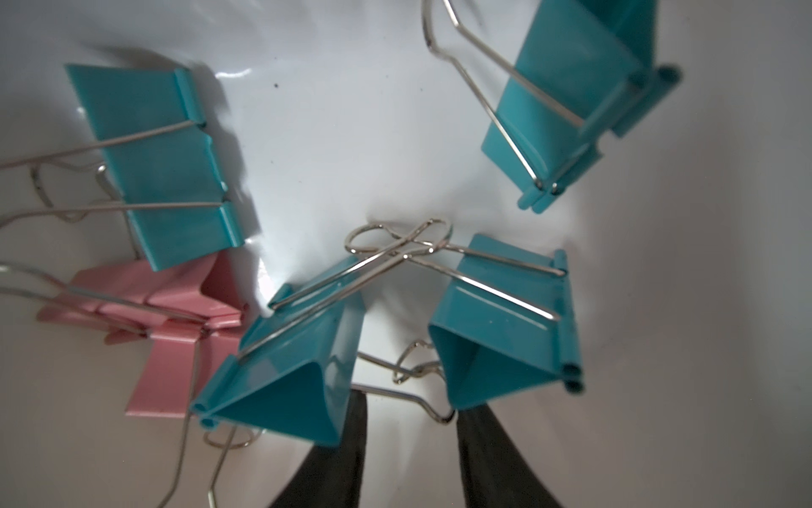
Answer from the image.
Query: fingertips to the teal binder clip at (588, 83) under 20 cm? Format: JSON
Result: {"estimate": true}
